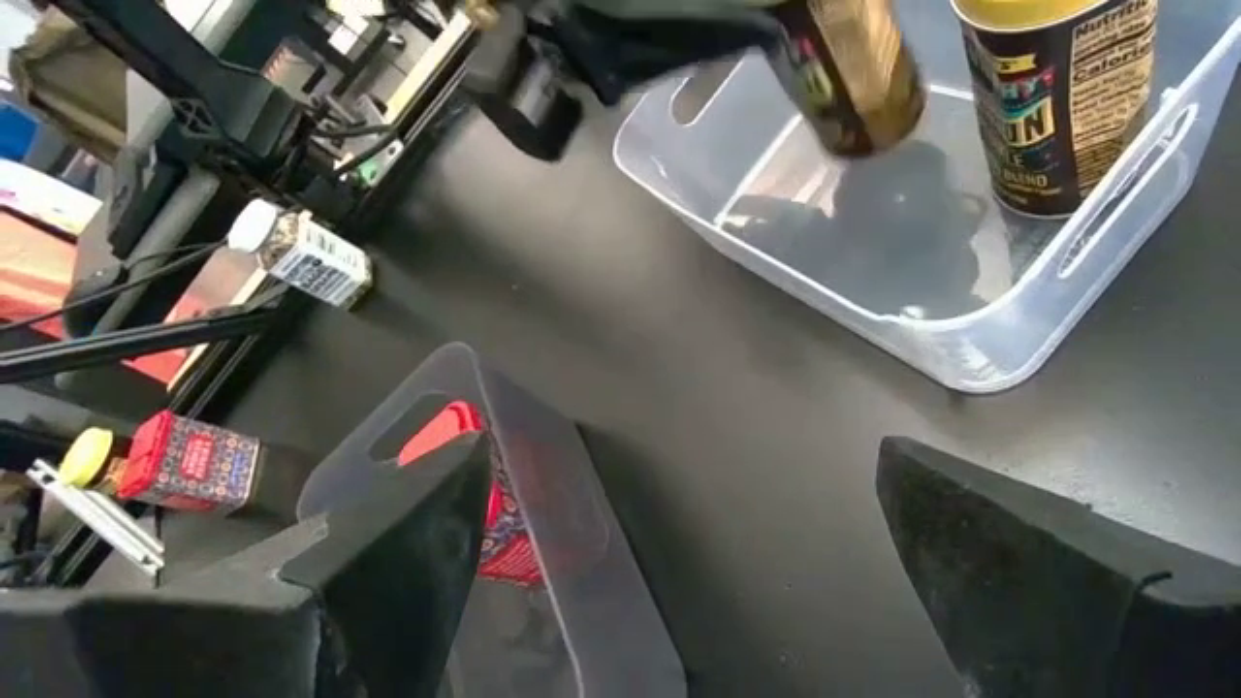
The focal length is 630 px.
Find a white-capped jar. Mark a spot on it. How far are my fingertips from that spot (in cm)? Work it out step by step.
Where the fingertips would meet: at (687, 459), depth ≈ 10.9 cm
White-capped jar: at (303, 253), depth ≈ 52.3 cm
Ahead = object depth - fingertip depth = 52.3 - 10.9 = 41.4 cm
Right of the fingertips ≈ -28.0 cm
Down from the fingertips ≈ -10.1 cm
Total distance = √(ahead² + right² + down²) = √(41.4² + (-28.0)² + (-10.1)²) = 51.0 cm
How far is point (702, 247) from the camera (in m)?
0.359
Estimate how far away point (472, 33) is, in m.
0.632
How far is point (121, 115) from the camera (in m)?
2.191
